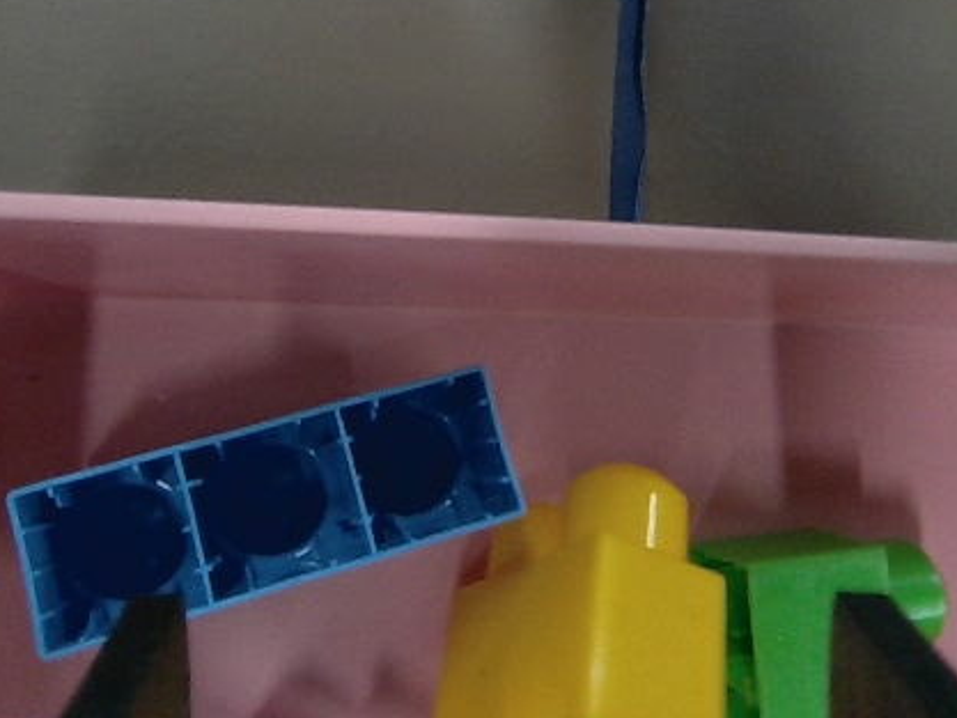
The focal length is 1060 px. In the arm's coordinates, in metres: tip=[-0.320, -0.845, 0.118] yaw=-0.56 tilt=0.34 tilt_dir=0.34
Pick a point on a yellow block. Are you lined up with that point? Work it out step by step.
Yellow block: at (584, 659)
Where the gripper would land: (432, 546)
Offset right in the image ≈ 0.028 m
Offset up in the image ≈ -0.022 m
Image right, in the arm's axes = (cos(yaw), sin(yaw)) = (cos(-0.56), sin(-0.56)) = (0.847, -0.531)
Image up, in the arm's axes = (-sin(yaw), cos(yaw)) = (0.531, 0.847)
Move = offset right · image right + offset up · image up = 0.028 · (0.847, -0.531) + (-0.022) · (0.531, 0.847) = (0.012, -0.034) m
Goal = tip + move = (-0.320, -0.845) + (0.012, -0.034) = (-0.308, -0.879) m
Distance to move = √(0.012² + (-0.034)²) = 0.036 m
Lined up (within 0.02 m)? 0.036 ≥ 0.02, so no
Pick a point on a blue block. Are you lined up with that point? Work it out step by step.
Blue block: at (228, 519)
Where the gripper would land: (432, 546)
Offset right in the image ≈ -0.042 m
Offset up in the image ≈ 0.007 m
Image right, in the arm's axes = (cos(yaw), sin(yaw)) = (cos(-0.56), sin(-0.56)) = (0.847, -0.531)
Image up, in the arm's axes = (-sin(yaw), cos(yaw)) = (0.531, 0.847)
Move = offset right · image right + offset up · image up = -0.042 · (0.847, -0.531) + 0.007 · (0.531, 0.847) = (-0.032, 0.028) m
Goal = tip + move = (-0.320, -0.845) + (-0.032, 0.028) = (-0.352, -0.817) m
Distance to move = √((-0.032)² + 0.028²) = 0.043 m
Lined up (within 0.02 m)? 0.043 ≥ 0.02, so no
